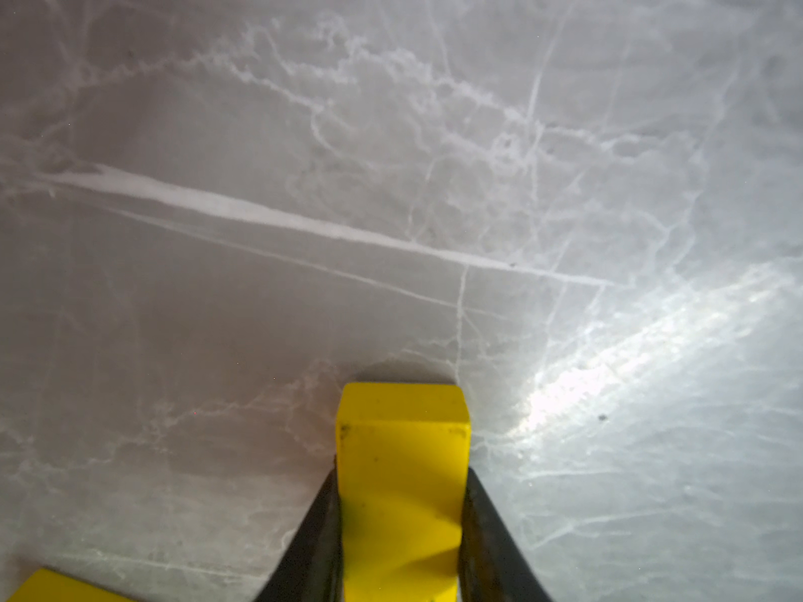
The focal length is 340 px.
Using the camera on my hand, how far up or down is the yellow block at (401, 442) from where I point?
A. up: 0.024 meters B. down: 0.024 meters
A
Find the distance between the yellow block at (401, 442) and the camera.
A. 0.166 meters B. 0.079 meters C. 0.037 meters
B
